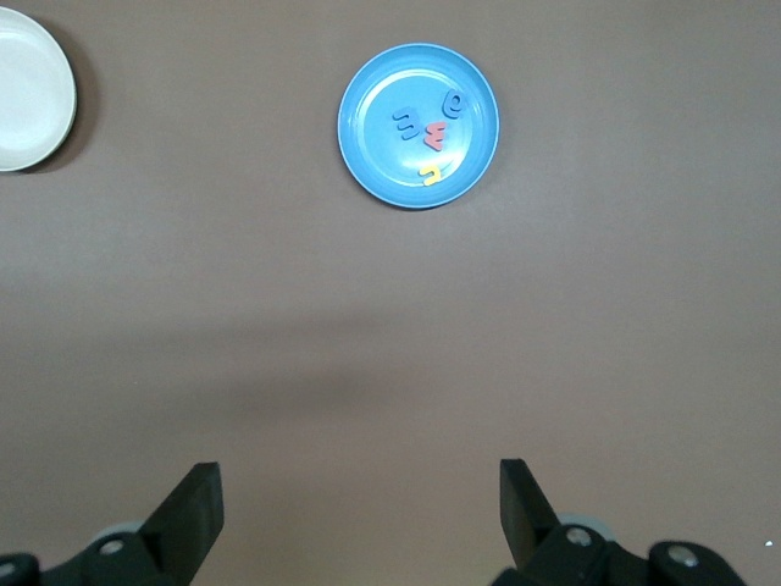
Measure the width of the blue plate near (419, 112) from the image. Measure in m. Format: JSON
Answer:
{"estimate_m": 0.196}
Depth estimate for the blue plate near (419, 112), please. Measure in m. Format: JSON
Answer:
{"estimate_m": 0.594}
